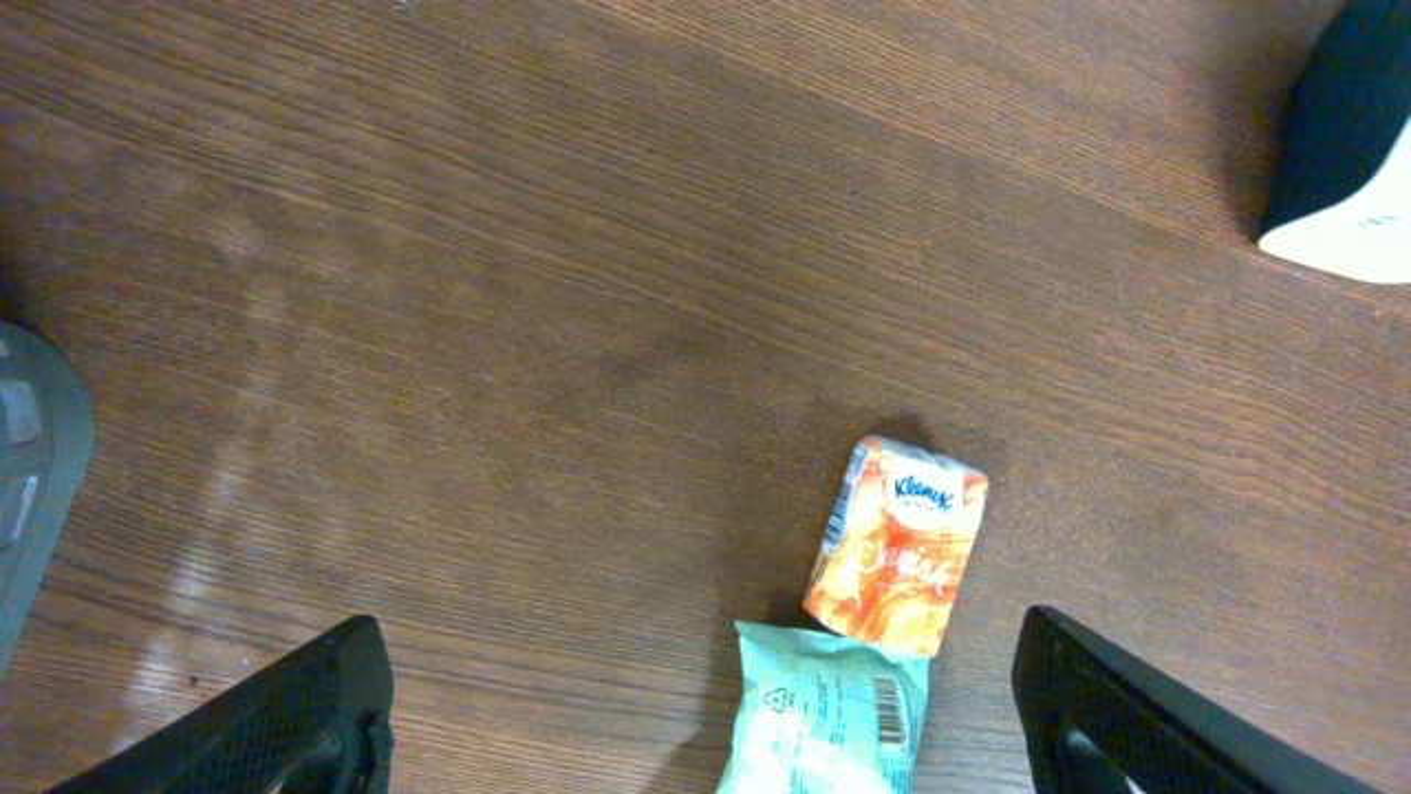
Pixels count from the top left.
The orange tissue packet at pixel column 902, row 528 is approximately 56mm in width.
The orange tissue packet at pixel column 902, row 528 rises 30mm from the table.
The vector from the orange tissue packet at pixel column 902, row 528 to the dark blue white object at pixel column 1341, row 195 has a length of 225mm.
